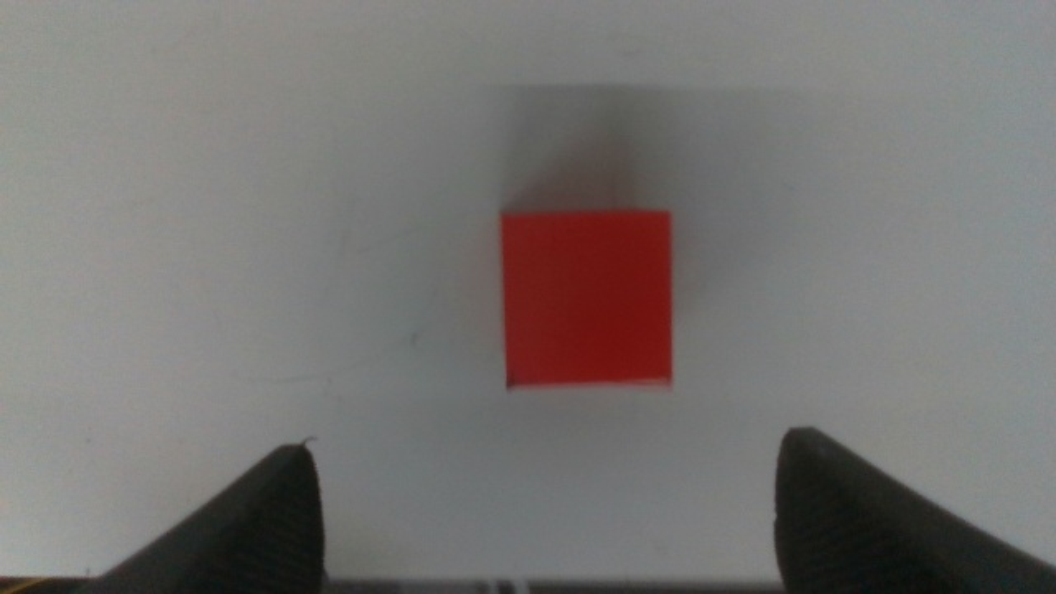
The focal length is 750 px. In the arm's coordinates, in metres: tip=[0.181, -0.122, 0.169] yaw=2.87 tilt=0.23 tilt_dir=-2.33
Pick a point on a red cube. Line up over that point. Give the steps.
Red cube: pixel (586, 299)
Going straight down, the gripper lands at: (509, 362)
Offset right in the image ≈ 0.021 m
Offset up in the image ≈ 0.016 m
Image right, in the arm's axes = (cos(yaw), sin(yaw)) = (cos(2.87), sin(2.87)) = (-0.963, 0.268)
Image up, in the arm's axes = (-sin(yaw), cos(yaw)) = (-0.268, -0.963)
Move = offset right × image right + offset up × image up = 0.021 × (-0.963, 0.268) + 0.016 × (-0.268, -0.963) = (-0.025, -0.010) m
Goal = tip + move = (0.181, -0.122) + (-0.025, -0.010) = (0.156, -0.132) m
Distance to move = √((-0.025)² + (-0.010)²) = 0.027 m
Lined up already (within 0.02 m)? 0.027 ≥ 0.02, so no
